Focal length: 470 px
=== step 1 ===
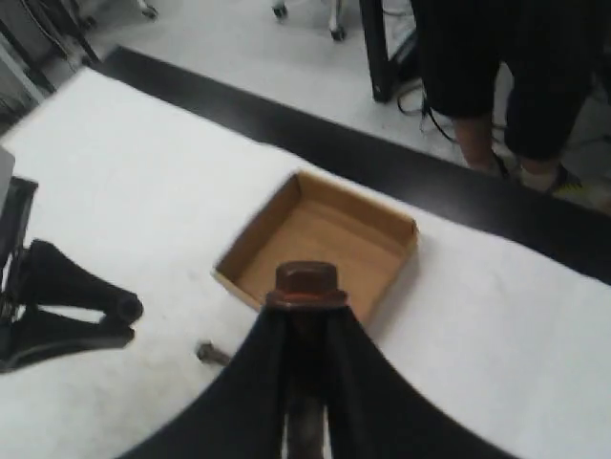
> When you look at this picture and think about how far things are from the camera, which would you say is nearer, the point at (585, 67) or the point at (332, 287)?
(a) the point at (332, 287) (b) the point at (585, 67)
a
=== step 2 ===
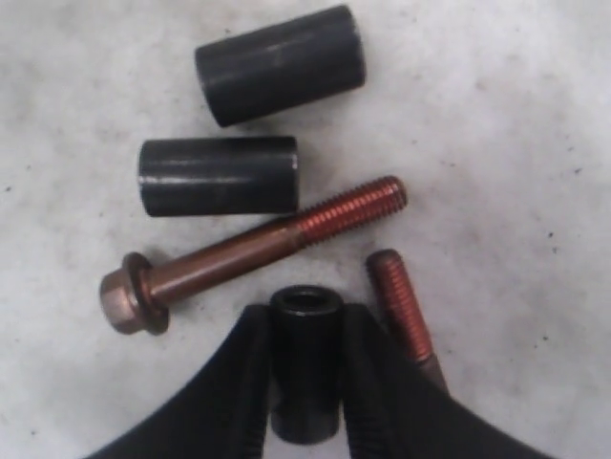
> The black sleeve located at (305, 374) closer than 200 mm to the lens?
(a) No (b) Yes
b
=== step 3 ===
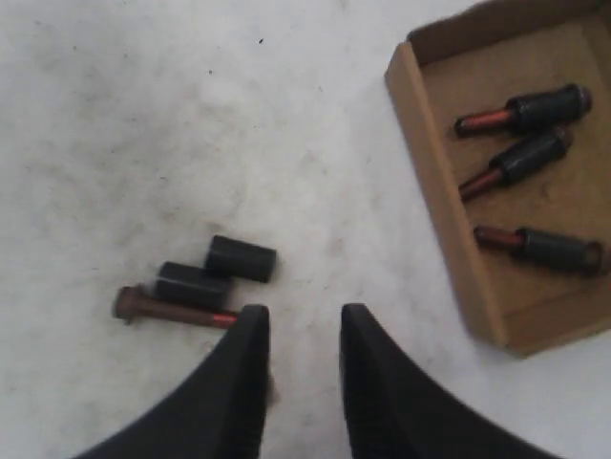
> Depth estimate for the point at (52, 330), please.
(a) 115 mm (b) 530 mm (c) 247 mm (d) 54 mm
c
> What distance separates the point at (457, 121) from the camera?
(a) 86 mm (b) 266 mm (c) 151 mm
b
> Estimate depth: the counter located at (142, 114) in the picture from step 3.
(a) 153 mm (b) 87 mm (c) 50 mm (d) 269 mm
d
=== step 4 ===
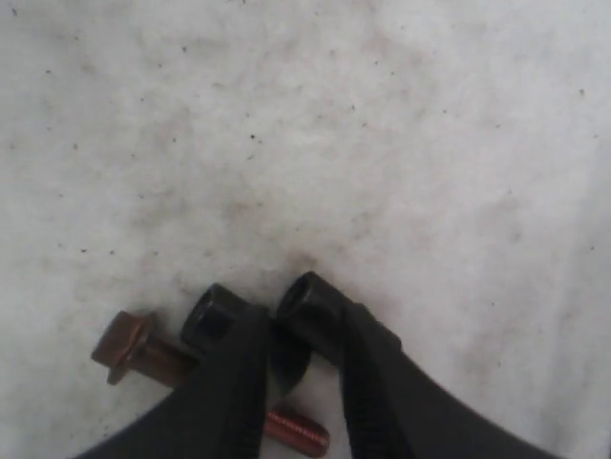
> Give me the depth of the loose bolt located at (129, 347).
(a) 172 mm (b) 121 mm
b
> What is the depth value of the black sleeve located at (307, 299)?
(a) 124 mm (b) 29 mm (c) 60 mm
a
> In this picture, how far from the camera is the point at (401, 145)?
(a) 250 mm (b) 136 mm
b
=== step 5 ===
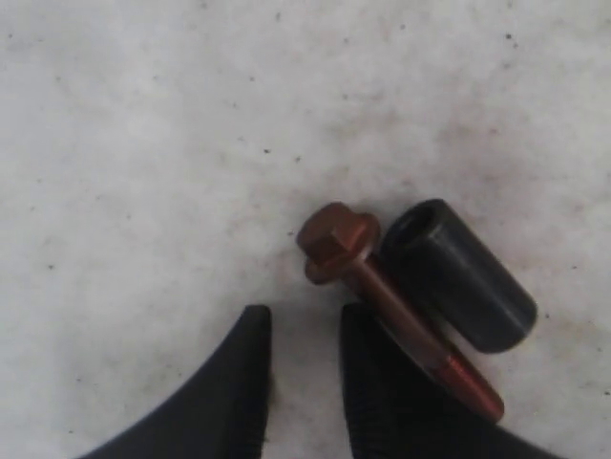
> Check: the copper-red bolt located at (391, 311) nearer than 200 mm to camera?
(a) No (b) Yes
b
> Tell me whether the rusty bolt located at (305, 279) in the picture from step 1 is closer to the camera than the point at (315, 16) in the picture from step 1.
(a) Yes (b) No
a
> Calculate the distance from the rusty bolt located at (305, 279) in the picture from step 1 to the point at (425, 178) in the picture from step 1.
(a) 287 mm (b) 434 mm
b
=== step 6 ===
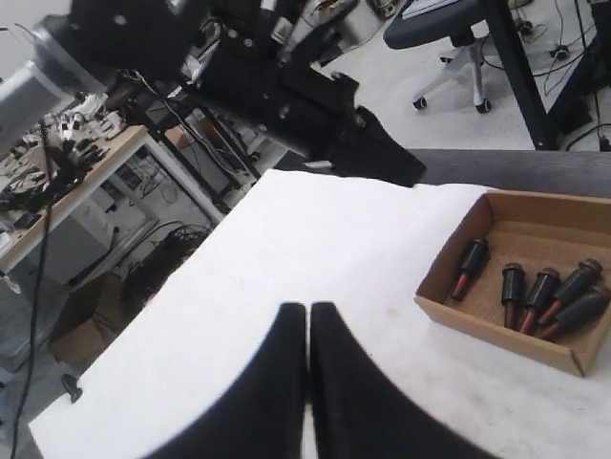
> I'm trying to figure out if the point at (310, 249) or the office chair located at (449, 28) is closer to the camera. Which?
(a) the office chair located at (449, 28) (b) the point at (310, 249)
b
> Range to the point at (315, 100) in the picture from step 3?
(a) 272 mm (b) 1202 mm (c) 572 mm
a
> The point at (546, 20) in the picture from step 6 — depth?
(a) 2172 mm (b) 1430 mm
a
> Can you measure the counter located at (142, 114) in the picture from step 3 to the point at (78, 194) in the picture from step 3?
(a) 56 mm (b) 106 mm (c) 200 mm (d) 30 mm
a
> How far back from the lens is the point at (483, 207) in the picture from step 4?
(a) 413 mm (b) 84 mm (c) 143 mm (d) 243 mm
c
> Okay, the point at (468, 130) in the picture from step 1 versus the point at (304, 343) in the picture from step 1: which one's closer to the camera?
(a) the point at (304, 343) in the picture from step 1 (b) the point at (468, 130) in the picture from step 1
a
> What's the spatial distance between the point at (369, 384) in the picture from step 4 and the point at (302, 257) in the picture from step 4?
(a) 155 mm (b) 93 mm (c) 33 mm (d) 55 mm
d
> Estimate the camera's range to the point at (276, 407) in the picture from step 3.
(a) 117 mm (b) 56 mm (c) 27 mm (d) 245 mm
d
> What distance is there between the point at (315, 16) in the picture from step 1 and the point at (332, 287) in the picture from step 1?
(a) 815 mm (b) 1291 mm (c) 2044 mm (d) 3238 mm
c
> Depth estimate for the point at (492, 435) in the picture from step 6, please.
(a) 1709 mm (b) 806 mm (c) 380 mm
c
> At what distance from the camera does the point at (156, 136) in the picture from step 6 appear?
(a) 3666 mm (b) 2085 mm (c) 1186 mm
b
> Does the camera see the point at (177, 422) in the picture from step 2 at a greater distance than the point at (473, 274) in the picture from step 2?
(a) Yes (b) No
b
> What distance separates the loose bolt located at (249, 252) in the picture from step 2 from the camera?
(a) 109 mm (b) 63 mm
a
